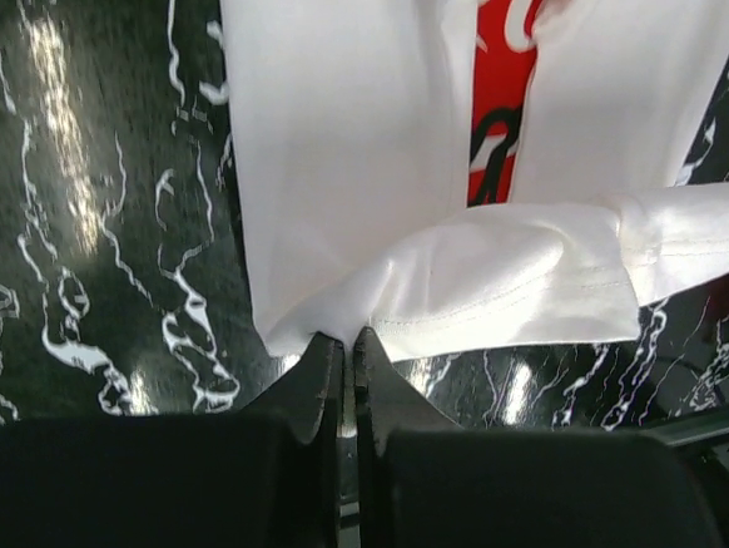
The picture puts the spot at (x=16, y=94) at a depth of 17.8 centimetres.
The distance from the camera to the spot at (x=675, y=57) is 25.9 centimetres.
The distance from the camera to the spot at (x=278, y=268) is 25.0 centimetres.
